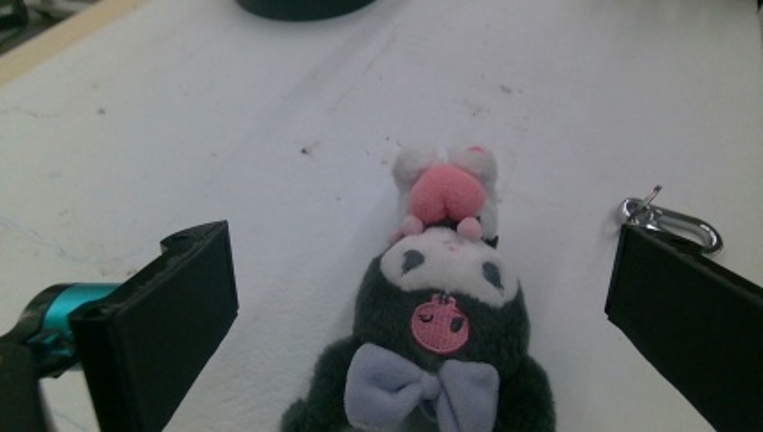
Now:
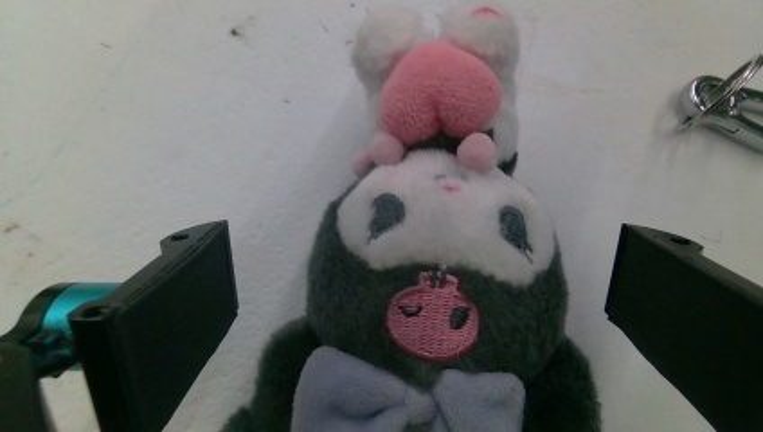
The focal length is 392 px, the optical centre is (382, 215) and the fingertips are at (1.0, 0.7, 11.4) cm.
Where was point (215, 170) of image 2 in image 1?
[282, 242]
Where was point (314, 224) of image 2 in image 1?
[353, 283]
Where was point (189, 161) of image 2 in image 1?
[264, 234]
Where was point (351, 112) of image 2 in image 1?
[384, 208]
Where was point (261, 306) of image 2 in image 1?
[310, 341]
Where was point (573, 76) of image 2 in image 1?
[541, 193]
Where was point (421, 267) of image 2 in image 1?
[433, 290]
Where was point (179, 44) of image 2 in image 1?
[265, 156]
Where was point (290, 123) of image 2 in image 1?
[340, 213]
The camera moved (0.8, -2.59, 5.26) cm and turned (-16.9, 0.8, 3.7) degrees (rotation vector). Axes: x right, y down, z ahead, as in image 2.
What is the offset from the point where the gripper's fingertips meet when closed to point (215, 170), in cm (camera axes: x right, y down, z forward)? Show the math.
In image 1: (282, 242)
Lens distortion: small
Corrected for the turn = (282, 242) rotated by (16.9, -0.8, -3.7) degrees = (272, 132)
Shift in x = 272 - 215 = 57 px
Pixels from centre = 272 - 382 = -110 px
Depth = (focal length × move right - pixels from centre × move ahead) / shift = (392 × 0.8 - (-110) × 5.26) / 57 = (313.6 - (-578.6)) / 57 = 892.2 / 57 = 15.7 cm
Right of the camera = (x - centre x) × depth / focal length = (215 - 382) × 15.7 / 392 = -6.7 cm
Down from the camera = (y - centre y) × depth / focal length = (170 - 215) × 15.7 / 392 = -1.8 cm
From the fingertips = (right, down, depth) - fingertips = (-6.7, -1.8, 15.7) - (1.0, 0.7, 11.4) = (-7.7, -2.5, 4.3) cm
Between the fingers? no
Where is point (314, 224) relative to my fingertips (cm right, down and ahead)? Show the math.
In image 1: (353, 283)
Lens distortion: small
Corrected for the turn = (353, 283) rotated by (16.9, -0.8, -3.7) degrees = (348, 168)
Shift in y = 168 - 224 = -56 px
Pixels from centre = 168 - 215 = -47 px
Depth = (focal length × move down - pixels from centre × move ahead) / shift = (392 × (-2.59) - (-47) × 5.26) / (-56) = (-1015.28 - (-247.22)) / (-56) = -768.06 / (-56) = 13.7 cm
Right of the camera = (x - centre x) × depth / focal length = (314 - 382) × 13.7 / 392 = -2.4 cm
Down from the camera = (y - centre y) × depth / focal length = (224 - 215) × 13.7 / 392 = 0.3 cm
From the fingertips = (right, down, depth) - fingertips = (-2.4, 0.3, 13.7) - (1.0, 0.7, 11.4) = (-3.4, -0.4, 2.3) cm
Between the fingers? no
